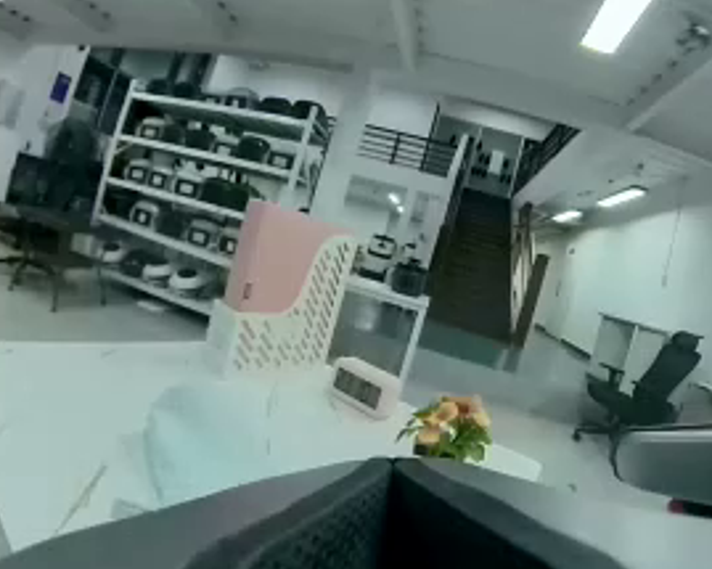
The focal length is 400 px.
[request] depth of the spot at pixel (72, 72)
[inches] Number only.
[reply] 152.6
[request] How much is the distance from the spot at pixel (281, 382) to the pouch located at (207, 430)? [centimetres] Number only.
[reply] 31.2
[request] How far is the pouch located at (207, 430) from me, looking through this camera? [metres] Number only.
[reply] 0.445
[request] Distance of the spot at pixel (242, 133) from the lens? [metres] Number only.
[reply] 3.452
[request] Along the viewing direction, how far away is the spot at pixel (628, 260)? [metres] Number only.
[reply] 3.996
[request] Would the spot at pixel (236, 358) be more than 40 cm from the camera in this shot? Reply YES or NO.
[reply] YES
